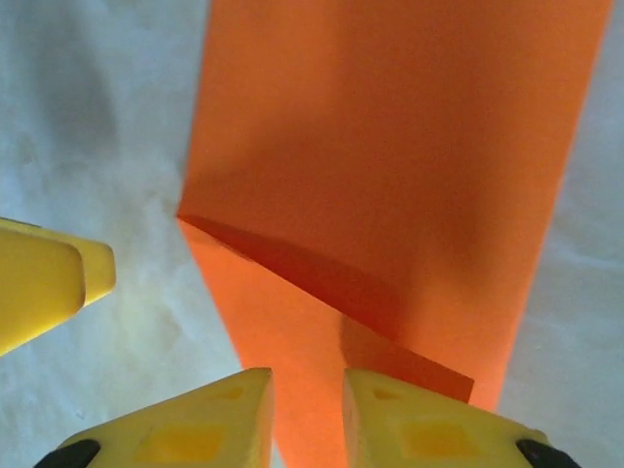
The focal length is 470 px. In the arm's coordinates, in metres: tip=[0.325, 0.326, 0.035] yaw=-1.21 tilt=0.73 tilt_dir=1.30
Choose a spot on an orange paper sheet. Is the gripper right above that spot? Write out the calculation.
Orange paper sheet: pixel (397, 72)
Spot straight below the gripper: (356, 363)
Error right in the image ~ 0.009 m
Error up in the image ~ 0.066 m
Image right, in the arm's axes = (cos(yaw), sin(yaw)) = (cos(-1.21), sin(-1.21)) = (0.353, -0.936)
Image up, in the arm's axes = (-sin(yaw), cos(yaw)) = (0.936, 0.353)
Move = error right * image right + error up * image up = 0.009 * (0.353, -0.936) + 0.066 * (0.936, 0.353) = (0.065, 0.015) m
Target = tip + move = (0.325, 0.326) + (0.065, 0.015) = (0.390, 0.341) m
Length of the move = sqrt(0.065**2 + 0.015**2) = 0.067 m
Lined up (within 0.02 m)? 0.067 >= 0.02, so no
